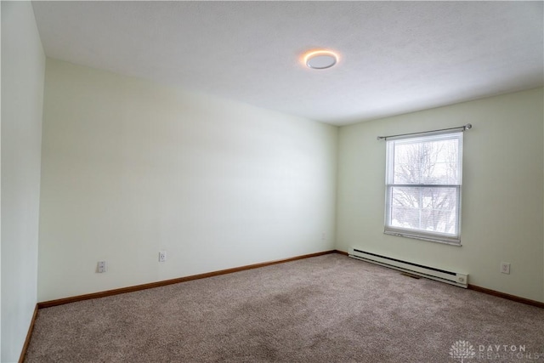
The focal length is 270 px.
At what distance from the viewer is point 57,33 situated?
211cm

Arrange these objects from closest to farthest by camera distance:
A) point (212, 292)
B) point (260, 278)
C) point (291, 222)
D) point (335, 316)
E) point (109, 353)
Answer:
point (109, 353), point (335, 316), point (212, 292), point (260, 278), point (291, 222)

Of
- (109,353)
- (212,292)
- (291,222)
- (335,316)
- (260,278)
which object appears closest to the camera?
(109,353)

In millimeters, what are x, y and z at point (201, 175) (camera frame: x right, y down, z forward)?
(-874, -74, 3406)

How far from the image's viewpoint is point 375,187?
434cm

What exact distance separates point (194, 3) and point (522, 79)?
3125mm

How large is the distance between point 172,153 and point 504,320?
368 cm

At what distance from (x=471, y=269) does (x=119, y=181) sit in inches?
163

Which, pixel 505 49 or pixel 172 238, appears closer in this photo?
pixel 505 49

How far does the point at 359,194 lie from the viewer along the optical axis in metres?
4.57

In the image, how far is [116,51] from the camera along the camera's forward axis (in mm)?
2377

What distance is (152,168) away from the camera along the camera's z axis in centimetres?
304

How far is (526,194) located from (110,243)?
440cm

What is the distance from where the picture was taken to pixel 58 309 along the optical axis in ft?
7.98

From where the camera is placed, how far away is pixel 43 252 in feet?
8.09

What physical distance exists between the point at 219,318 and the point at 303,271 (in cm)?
166

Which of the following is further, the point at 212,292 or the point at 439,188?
the point at 439,188

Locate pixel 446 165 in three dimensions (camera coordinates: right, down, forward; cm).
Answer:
(229, -21, 358)

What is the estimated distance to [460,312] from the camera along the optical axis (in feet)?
8.55

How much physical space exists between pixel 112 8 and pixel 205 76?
3.70 feet

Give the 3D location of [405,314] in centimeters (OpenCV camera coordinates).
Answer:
(123, 123, 254)

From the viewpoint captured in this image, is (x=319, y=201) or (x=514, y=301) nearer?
(x=514, y=301)

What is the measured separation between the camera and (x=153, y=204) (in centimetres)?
304
